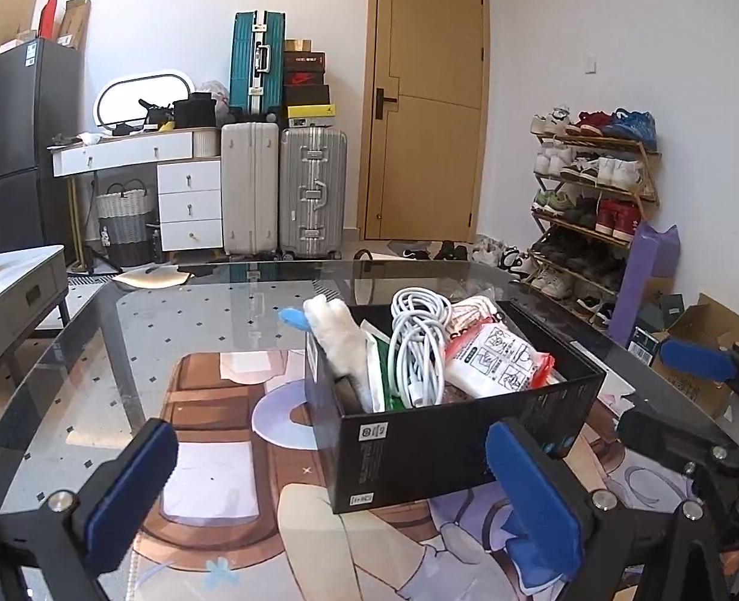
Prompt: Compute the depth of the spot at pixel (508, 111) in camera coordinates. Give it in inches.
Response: 88

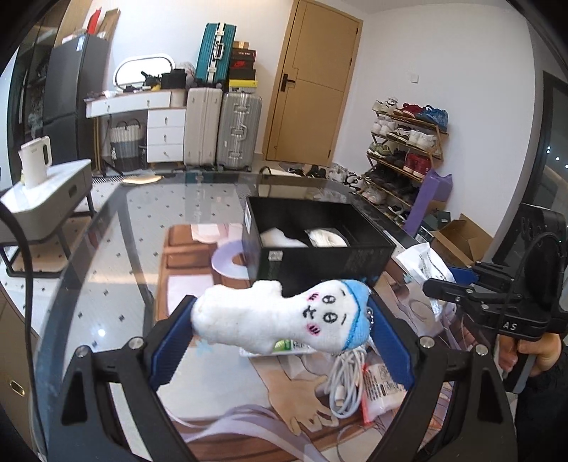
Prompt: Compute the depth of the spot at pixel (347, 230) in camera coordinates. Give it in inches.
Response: 14

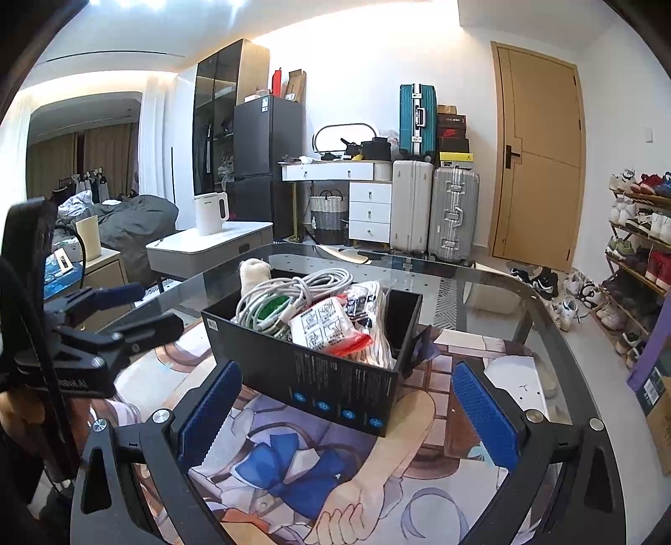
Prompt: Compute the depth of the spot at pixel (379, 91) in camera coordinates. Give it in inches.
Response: 73

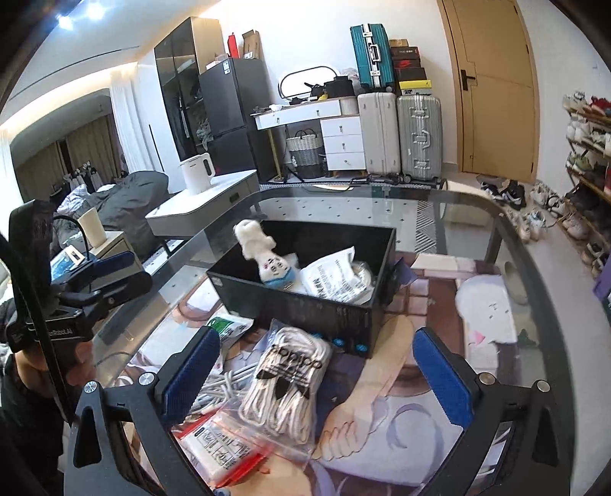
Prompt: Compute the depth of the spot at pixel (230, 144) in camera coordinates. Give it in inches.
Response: 84

